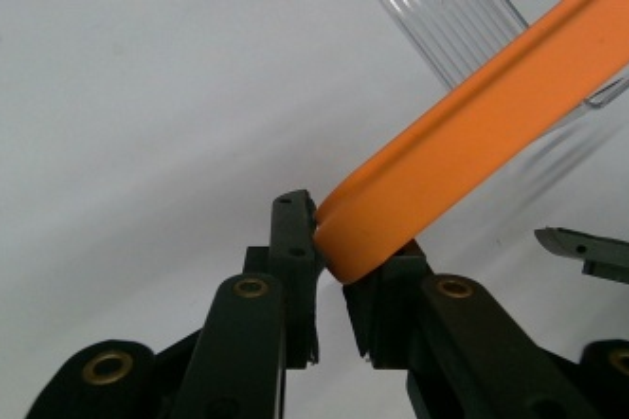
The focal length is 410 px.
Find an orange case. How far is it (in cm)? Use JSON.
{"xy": [592, 33], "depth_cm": 7.6}
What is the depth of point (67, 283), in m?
0.21
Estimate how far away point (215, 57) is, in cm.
26.6
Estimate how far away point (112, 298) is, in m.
0.22
